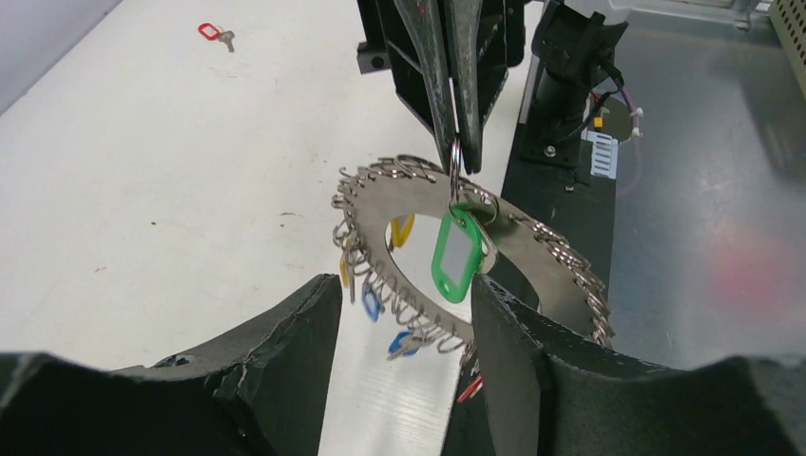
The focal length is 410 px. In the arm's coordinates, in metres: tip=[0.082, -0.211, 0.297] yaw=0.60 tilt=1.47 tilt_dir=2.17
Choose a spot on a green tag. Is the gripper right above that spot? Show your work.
Green tag: at (457, 252)
Spot straight below the gripper: (407, 420)
Offset right in the image ≈ 0.021 m
Offset up in the image ≈ 0.018 m
Image right, in the arm's axes = (cos(yaw), sin(yaw)) = (cos(0.60), sin(0.60)) = (0.825, 0.565)
Image up, in the arm's axes = (-sin(yaw), cos(yaw)) = (-0.565, 0.825)
Move = offset right × image right + offset up × image up = 0.021 × (0.825, 0.565) + 0.018 × (-0.565, 0.825) = (0.007, 0.027) m
New position = tip + move = (0.082, -0.211) + (0.007, 0.027) = (0.089, -0.184) m
Distance to move = √(0.007² + 0.027²) = 0.028 m
Lined up (within 0.02 m)? 0.028 ≥ 0.02, so no
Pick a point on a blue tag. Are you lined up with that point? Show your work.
Blue tag: at (410, 351)
Spot straight below the gripper: (407, 420)
Offset right in the image ≈ 0.002 m
Offset up in the image ≈ 0.062 m
Image right, in the arm's axes = (cos(yaw), sin(yaw)) = (cos(0.60), sin(0.60)) = (0.825, 0.565)
Image up, in the arm's axes = (-sin(yaw), cos(yaw)) = (-0.565, 0.825)
Move = offset right × image right + offset up × image up = 0.002 × (0.825, 0.565) + 0.062 × (-0.565, 0.825) = (-0.033, 0.052) m
New position = tip + move = (0.082, -0.211) + (-0.033, 0.052) = (0.049, -0.159) m
Distance to move = √((-0.033)² + 0.052²) = 0.062 m
Lined up (within 0.02 m)? 0.062 ≥ 0.02, so no
